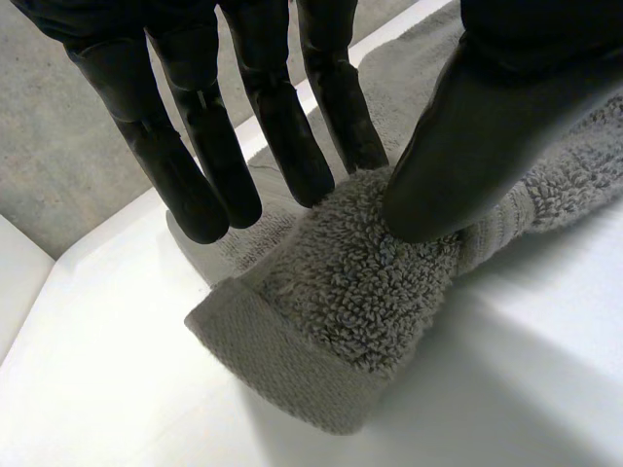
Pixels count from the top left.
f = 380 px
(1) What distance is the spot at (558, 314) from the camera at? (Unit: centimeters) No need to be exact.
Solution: ~13 cm
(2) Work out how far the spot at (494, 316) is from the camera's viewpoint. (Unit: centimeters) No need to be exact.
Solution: ~14 cm
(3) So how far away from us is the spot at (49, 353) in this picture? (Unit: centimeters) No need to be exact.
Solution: ~33 cm
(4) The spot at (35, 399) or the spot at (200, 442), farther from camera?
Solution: the spot at (35, 399)
